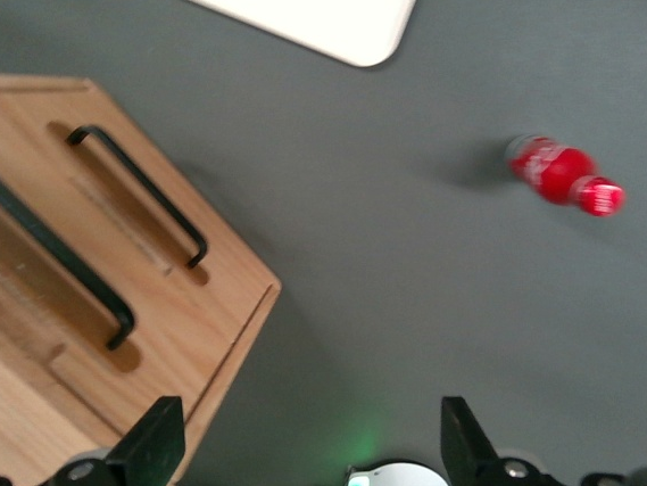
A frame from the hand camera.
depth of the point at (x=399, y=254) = 0.557 metres.
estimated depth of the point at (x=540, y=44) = 0.453 metres.
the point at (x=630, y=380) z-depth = 0.575 metres.
